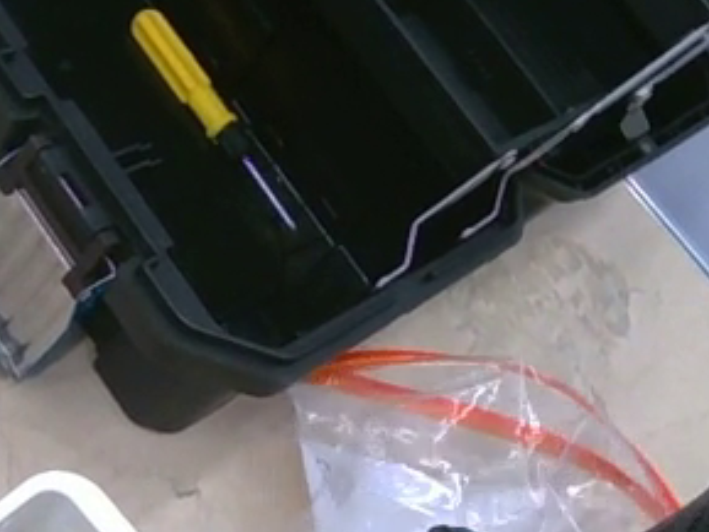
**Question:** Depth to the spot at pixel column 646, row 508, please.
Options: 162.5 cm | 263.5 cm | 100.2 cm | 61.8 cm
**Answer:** 61.8 cm

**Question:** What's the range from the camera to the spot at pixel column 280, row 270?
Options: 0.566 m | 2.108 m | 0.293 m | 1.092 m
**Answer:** 0.566 m

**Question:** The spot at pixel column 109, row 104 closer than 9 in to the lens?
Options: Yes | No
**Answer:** No

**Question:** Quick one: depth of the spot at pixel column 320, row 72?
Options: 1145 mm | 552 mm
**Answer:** 552 mm

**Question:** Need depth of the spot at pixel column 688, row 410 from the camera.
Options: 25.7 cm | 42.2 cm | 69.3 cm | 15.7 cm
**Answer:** 69.3 cm

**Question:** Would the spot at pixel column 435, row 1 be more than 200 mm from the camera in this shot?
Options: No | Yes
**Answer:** Yes

